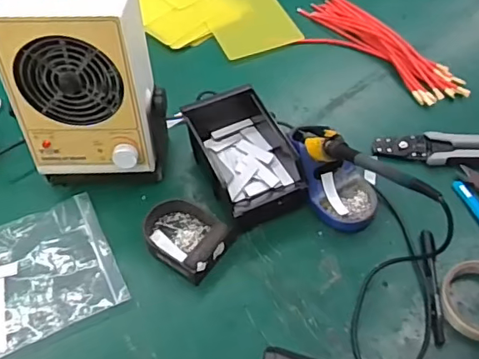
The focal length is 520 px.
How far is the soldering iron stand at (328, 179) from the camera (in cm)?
67.2
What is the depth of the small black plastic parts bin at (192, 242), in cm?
63.7
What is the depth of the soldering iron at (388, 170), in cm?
57.8
